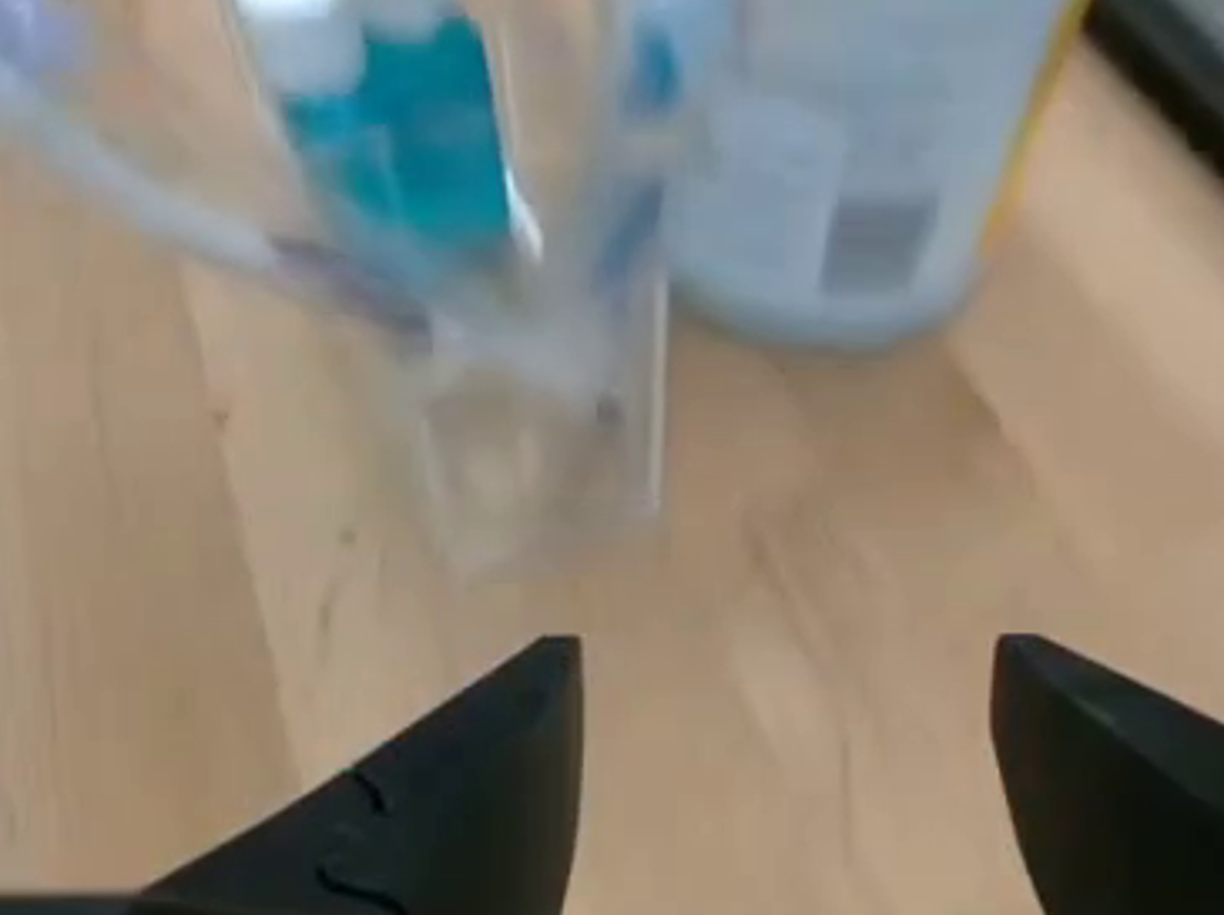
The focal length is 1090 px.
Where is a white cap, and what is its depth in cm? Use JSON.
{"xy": [300, 31], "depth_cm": 21.4}
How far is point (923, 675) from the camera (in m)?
0.242
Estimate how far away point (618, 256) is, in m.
0.306
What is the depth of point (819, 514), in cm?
26.4
